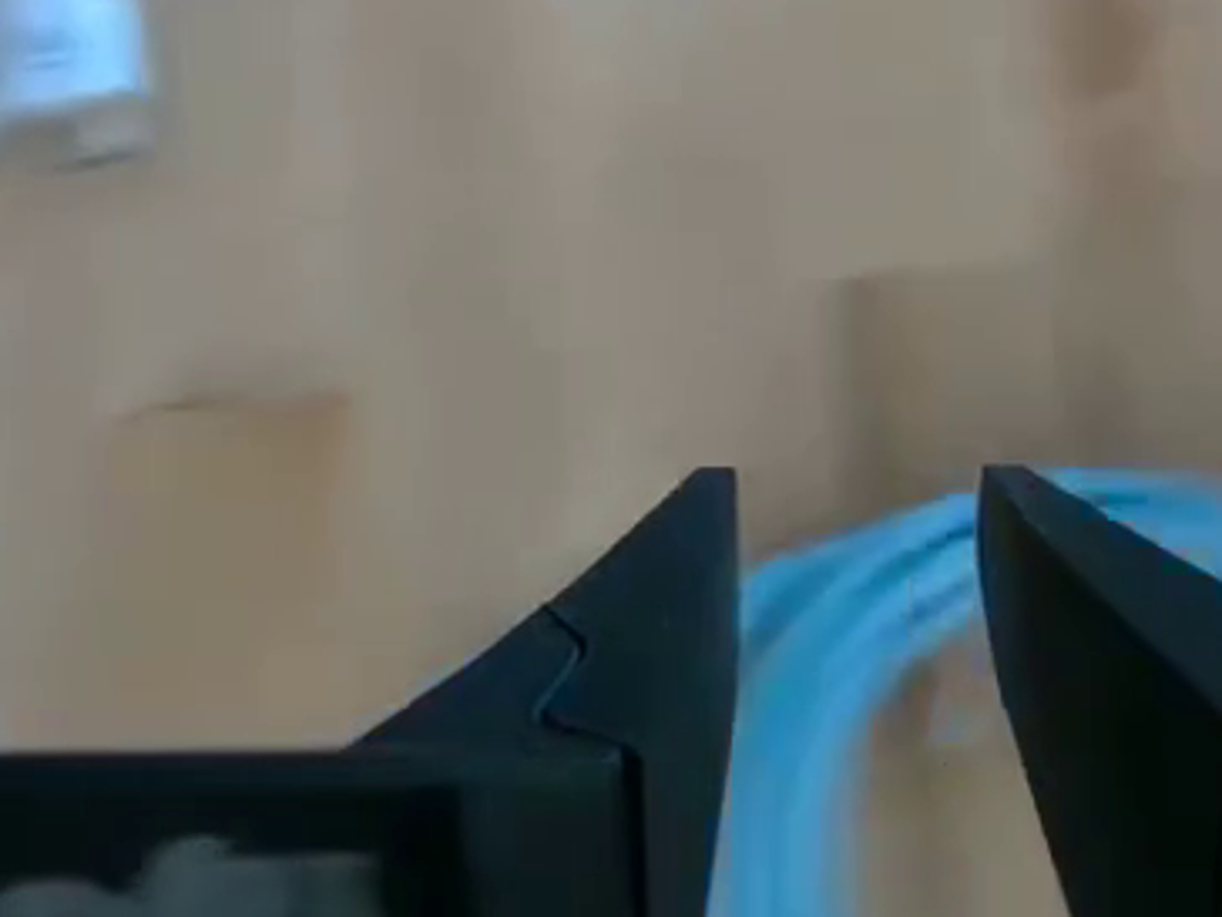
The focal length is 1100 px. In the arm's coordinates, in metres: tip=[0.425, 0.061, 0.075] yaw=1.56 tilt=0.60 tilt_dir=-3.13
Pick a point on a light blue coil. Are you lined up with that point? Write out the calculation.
Light blue coil: pixel (867, 633)
Going straight down, the gripper lands at: (853, 557)
Offset right in the image ≈ 0.002 m
Offset up in the image ≈ -0.011 m
Image right, in the arm's axes = (cos(yaw), sin(yaw)) = (cos(1.56), sin(1.56)) = (0.011, 1.000)
Image up, in the arm's axes = (-sin(yaw), cos(yaw)) = (-1.000, 0.011)
Move = offset right × image right + offset up × image up = 0.002 × (0.011, 1.000) + (-0.011) × (-1.000, 0.011) = (0.011, 0.002) m
New position = tip + move = (0.425, 0.061) + (0.011, 0.002) = (0.436, 0.063) m
Length of the move = √(0.011² + 0.002²) = 0.011 m
Lined up (within 0.02 m)? 0.011 < 0.02, so yes
